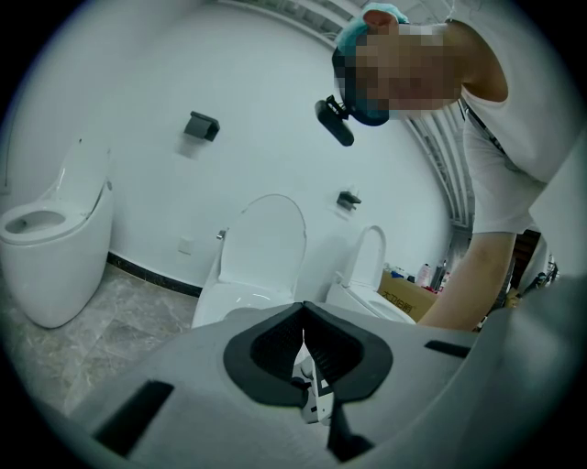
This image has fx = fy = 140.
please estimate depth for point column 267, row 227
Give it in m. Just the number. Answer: 0.580
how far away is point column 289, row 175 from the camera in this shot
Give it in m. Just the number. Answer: 0.873
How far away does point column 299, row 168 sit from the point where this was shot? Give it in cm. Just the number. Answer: 88.7
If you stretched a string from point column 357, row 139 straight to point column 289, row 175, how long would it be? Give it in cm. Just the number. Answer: 72.6
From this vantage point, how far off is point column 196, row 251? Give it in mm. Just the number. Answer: 749
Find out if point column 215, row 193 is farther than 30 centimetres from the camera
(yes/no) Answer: Yes
